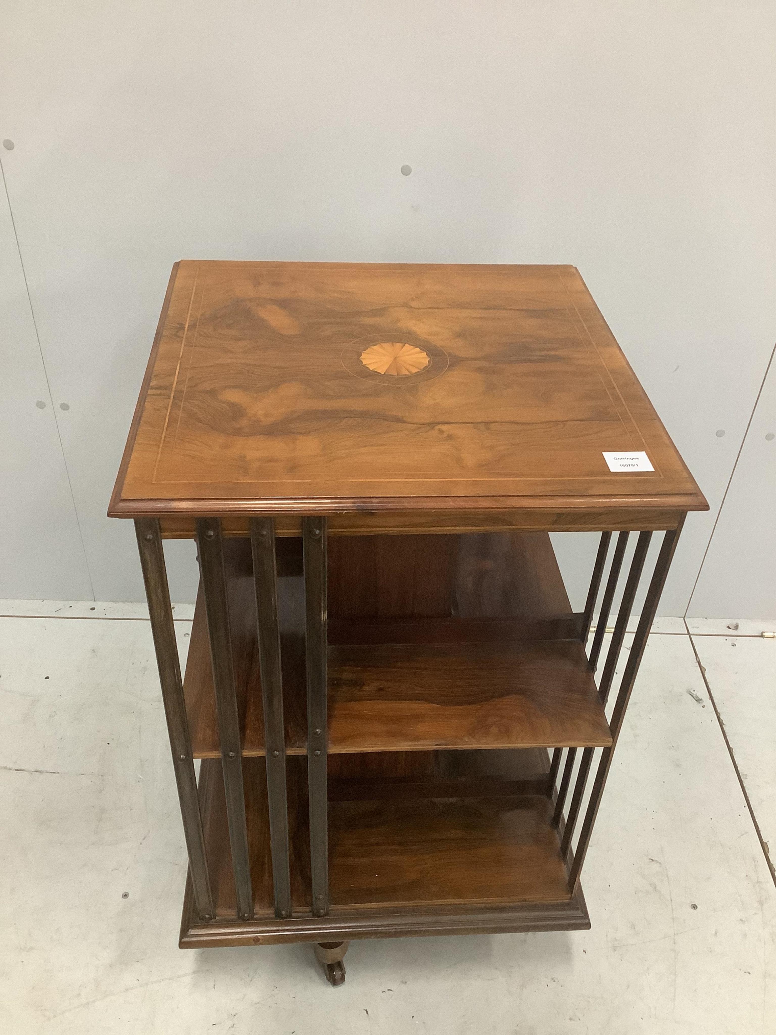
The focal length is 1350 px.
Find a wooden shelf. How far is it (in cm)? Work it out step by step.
Position in the image: (417, 656)
Edges: (187, 665), (585, 653)
Apparent size = √((585 − 187)² + (665 − 653)²) = 398 px
Real size ≈ 42.7 cm
Distance from the camera = focal length × real size ÷ apparent size = 1350 × 42.7 ÷ 398 = 144.8 cm
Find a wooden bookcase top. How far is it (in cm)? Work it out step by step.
Position in the image: (390, 397)
Edges: (142, 389), (651, 406)
Apparent size = √((651 − 142)² + (406 − 389)²) = 509 px
Real size ≈ 50.7 cm
Distance from the camera = focal length × real size ÷ apparent size = 1350 × 50.7 ÷ 509 = 134.5 cm
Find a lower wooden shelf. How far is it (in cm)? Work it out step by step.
Position in the image: (394, 858)
Edges: (208, 858), (562, 861)
Apparent size = √((562 − 208)² + (861 − 858)²) = 354 px
Real size ≈ 41.3 cm
Distance from the camera = focal length × real size ÷ apparent size = 1350 × 41.3 ÷ 354 = 157.5 cm
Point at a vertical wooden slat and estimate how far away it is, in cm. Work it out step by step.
Position in the image: (175, 707)
Edges: (144, 518), (206, 918)
Apparent size = √((206 − 144)² + (918 − 518)²) = 405 px
Real size ≈ 40.0 cm
Distance from the camera = focal length × real size ÷ apparent size = 1350 × 40.0 ÷ 405 = 133.3 cm
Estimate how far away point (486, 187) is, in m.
1.679
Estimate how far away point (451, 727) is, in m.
1.380
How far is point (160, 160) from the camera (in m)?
1.643
